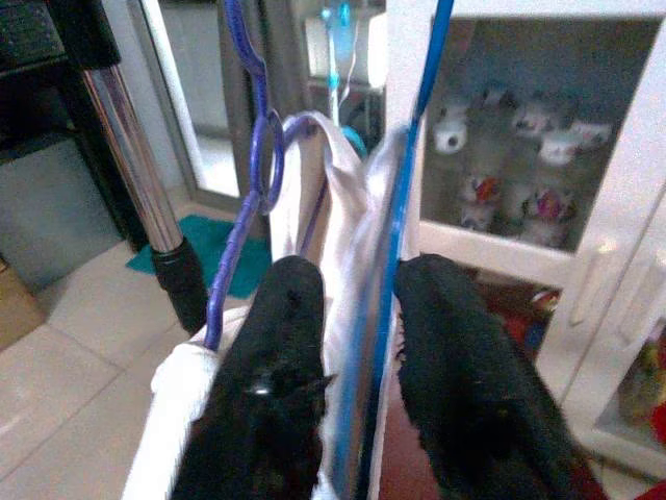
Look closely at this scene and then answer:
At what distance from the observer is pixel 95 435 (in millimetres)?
888

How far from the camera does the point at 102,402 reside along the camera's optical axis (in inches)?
37.10

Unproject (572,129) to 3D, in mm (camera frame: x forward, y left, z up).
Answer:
(538, -309, 148)

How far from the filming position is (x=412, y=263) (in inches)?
3.67

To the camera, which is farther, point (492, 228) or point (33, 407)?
point (33, 407)

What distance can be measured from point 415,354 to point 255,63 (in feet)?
0.436

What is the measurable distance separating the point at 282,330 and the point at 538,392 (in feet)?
0.132

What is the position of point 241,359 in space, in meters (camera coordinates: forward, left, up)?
(0.065, 0.014, -0.018)

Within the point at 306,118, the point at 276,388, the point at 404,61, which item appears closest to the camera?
the point at 276,388

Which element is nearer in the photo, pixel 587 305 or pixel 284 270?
pixel 284 270

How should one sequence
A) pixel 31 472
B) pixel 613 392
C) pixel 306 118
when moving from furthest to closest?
pixel 31 472 > pixel 613 392 > pixel 306 118

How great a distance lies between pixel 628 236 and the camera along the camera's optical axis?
0.505m

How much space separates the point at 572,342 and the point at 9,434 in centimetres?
114.7

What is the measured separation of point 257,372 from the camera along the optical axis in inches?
2.48

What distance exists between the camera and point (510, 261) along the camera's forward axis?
63.6 centimetres

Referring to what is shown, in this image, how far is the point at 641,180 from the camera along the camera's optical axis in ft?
1.530

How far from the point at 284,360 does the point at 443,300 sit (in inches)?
1.21

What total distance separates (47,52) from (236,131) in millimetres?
559

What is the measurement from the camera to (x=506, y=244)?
63.0 cm

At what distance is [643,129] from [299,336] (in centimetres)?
51.7

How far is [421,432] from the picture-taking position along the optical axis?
0.064 metres

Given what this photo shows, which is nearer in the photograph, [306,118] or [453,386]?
[453,386]

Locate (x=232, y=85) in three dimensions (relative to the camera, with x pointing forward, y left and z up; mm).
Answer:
(912, 222, 346)
